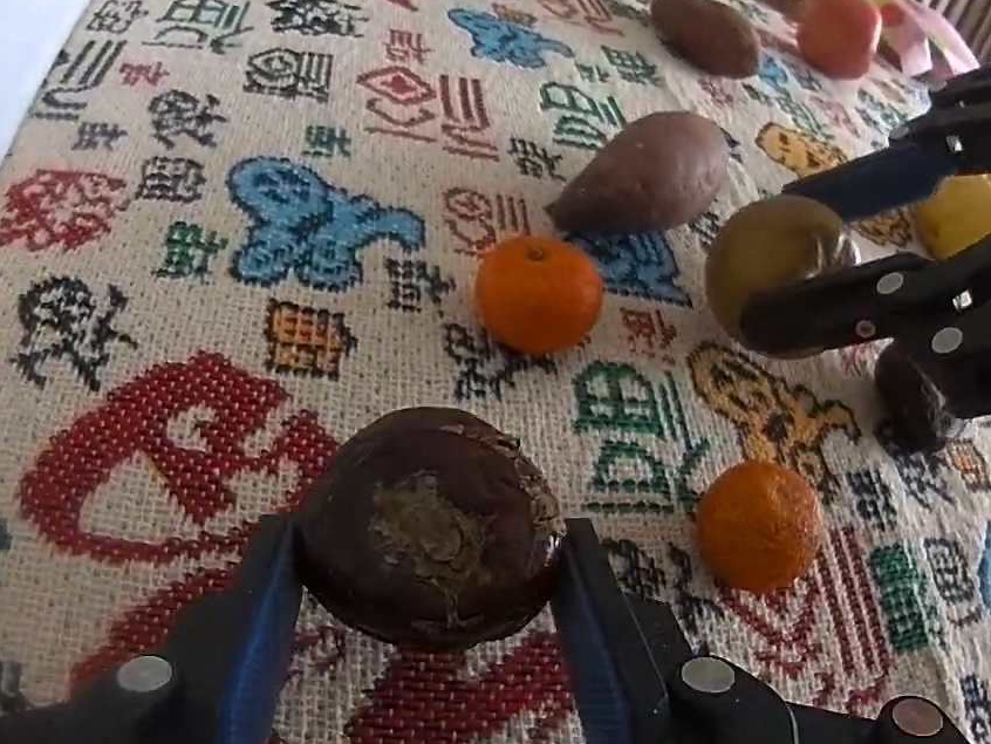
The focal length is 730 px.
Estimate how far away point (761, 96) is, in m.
0.362
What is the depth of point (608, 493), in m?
0.170
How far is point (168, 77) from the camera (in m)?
0.251
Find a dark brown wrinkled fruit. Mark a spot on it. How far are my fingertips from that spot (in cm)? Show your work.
Where the fingertips would meet: pixel (419, 539), depth: about 13.1 cm
Dark brown wrinkled fruit: pixel (426, 524), depth: about 10.9 cm
Ahead = object depth - fingertip depth = 10.9 - 13.1 = -2.2 cm
Right of the fingertips: about 0.1 cm
Down from the fingertips: about -0.8 cm
Total distance = sqrt(ahead^2 + right^2 + down^2) = sqrt((-2.2)^2 + 0.1^2 + (-0.8)^2) = 2.3 cm
